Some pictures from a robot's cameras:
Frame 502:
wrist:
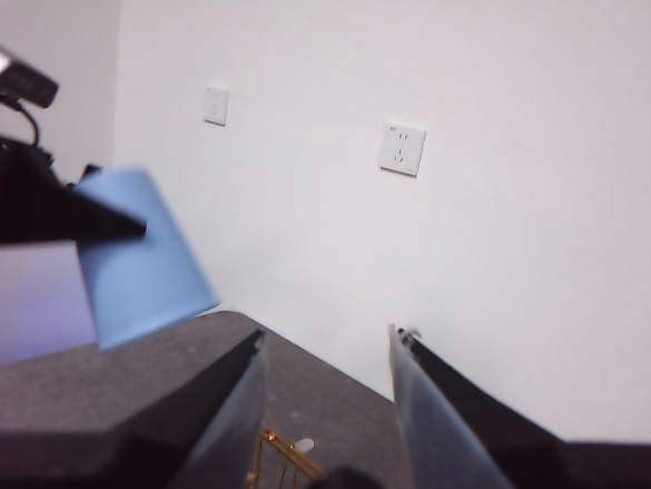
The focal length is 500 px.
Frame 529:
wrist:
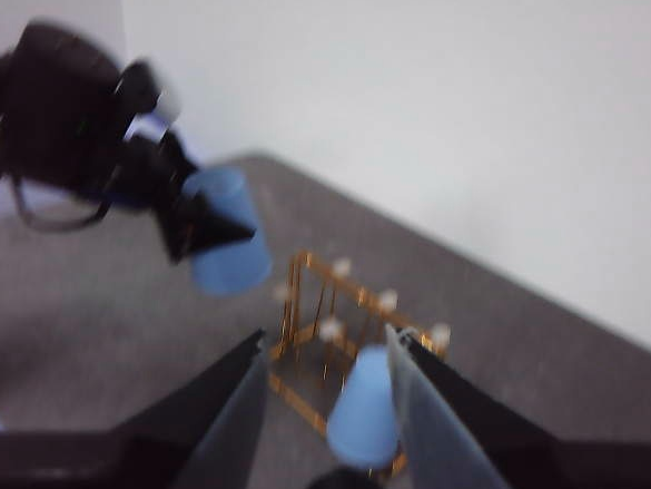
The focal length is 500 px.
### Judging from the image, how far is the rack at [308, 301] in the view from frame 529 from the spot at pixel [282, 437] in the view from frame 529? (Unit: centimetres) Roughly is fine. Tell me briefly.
25cm or so.

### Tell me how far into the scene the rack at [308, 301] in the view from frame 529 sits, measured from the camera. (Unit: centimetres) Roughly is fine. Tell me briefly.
The camera is 81cm from the rack at [308, 301] in the view from frame 529.

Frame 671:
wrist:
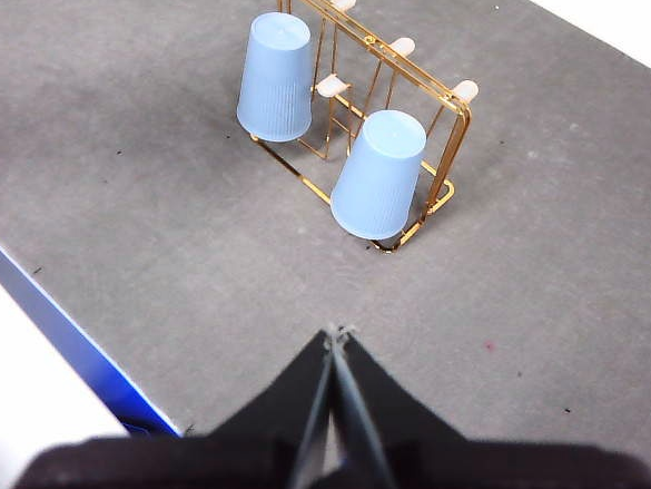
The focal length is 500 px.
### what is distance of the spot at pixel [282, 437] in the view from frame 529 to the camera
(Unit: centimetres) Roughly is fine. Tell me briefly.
Depth: 60cm.

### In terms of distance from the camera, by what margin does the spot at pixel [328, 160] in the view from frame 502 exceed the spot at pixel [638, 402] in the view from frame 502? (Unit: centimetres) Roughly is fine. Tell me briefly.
Just about 28cm.

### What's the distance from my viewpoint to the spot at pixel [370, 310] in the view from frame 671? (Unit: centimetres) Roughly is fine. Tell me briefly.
Looks like 50cm.

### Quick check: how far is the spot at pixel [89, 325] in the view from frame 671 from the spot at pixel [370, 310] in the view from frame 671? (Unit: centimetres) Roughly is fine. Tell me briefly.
roughly 26cm

